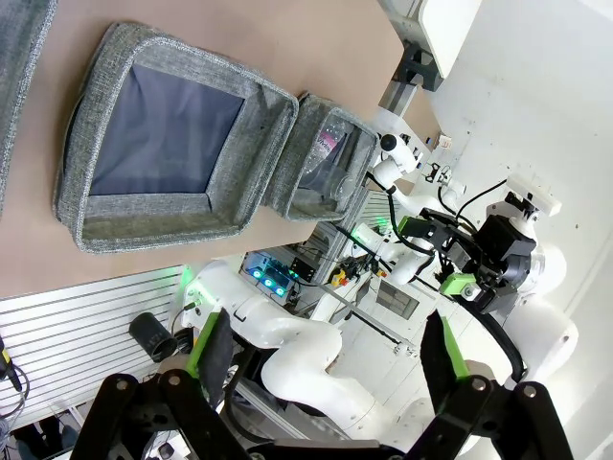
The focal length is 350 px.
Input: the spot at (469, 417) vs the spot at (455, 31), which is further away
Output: the spot at (455, 31)
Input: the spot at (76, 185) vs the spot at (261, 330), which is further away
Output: the spot at (261, 330)
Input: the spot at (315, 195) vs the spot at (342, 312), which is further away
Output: the spot at (342, 312)
